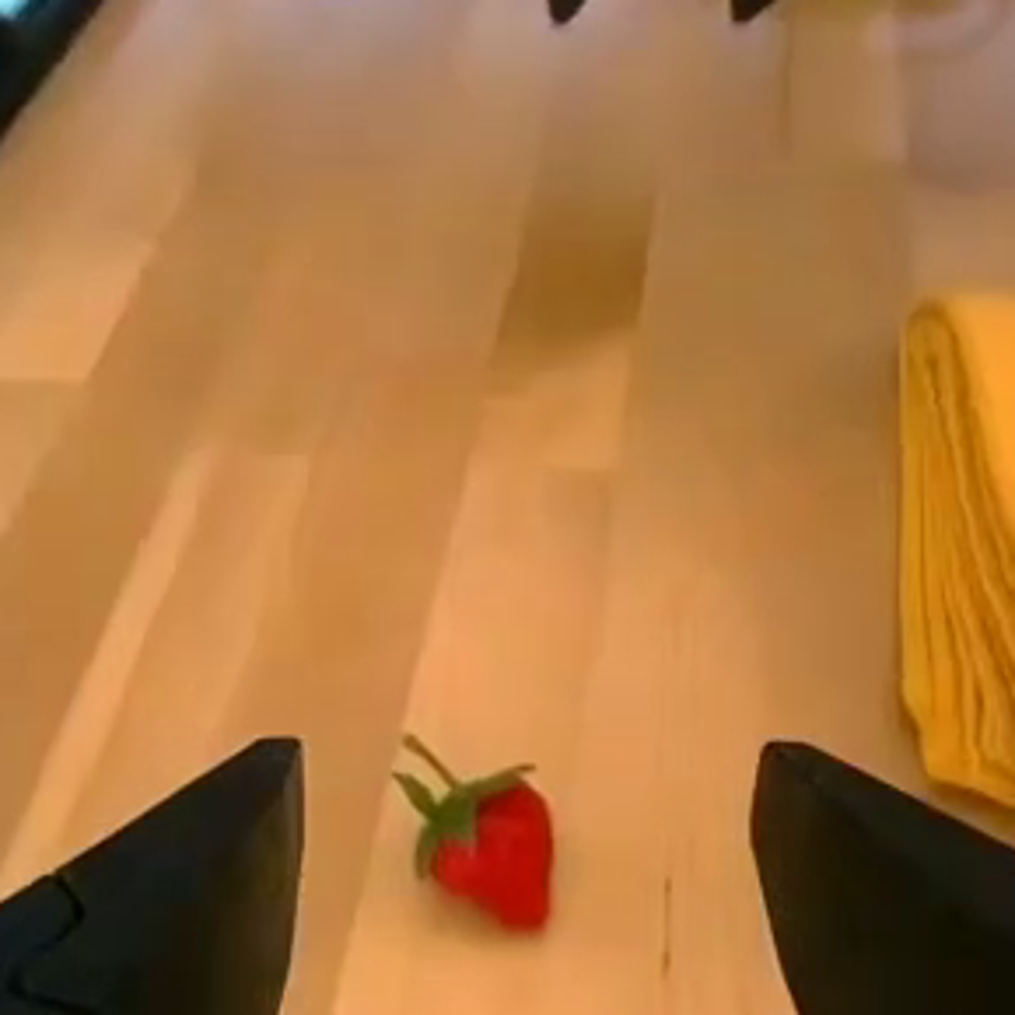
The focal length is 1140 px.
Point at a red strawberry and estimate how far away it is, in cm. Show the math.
Position in the image: (488, 831)
Opposite edges: (458, 895), (490, 773)
Span in pixels = √((490 - 458)² + (895 - 773)²) = 126 px
True span ≈ 3.0 cm
Depth = focal length · true span / span in pixels = 1140 · 3.0 / 126 = 27.1 cm
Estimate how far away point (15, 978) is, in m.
0.06
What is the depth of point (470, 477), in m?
0.36
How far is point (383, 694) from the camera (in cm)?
31.5
